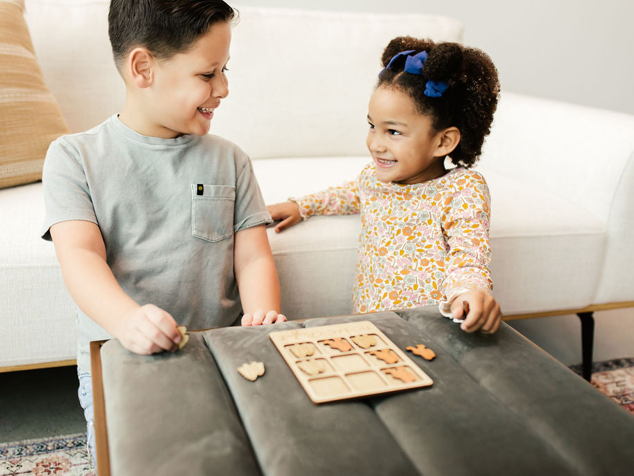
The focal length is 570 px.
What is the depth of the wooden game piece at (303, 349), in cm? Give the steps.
Edges: (289, 350), (316, 348)
Real span ≈ 3.3 cm
Span in the image = √((316 - 289)² + (350 - 348)²) = 27 px
Depth = focal length × real span / span in the image = 570 × 3.3 / 27 = 69.7 cm
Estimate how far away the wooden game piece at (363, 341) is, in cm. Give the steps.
Edges: (351, 340), (376, 340)
Real span ≈ 3.1 cm
Span in the image = 376 - 351 = 25 px
Depth = focal length × real span / span in the image = 570 × 3.1 / 25 = 70.7 cm
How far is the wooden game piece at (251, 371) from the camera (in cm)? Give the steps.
Edges: (237, 370), (265, 370)
Real span ≈ 3.2 cm
Span in the image = 265 - 237 = 28 px
Depth = focal length × real span / span in the image = 570 × 3.2 / 28 = 65.1 cm
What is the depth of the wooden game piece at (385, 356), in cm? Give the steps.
Edges: (367, 352), (399, 360)
Real span ≈ 3.8 cm
Span in the image = √((399 - 367)² + (360 - 352)²) = 33 px
Depth = focal length × real span / span in the image = 570 × 3.8 / 33 = 65.6 cm
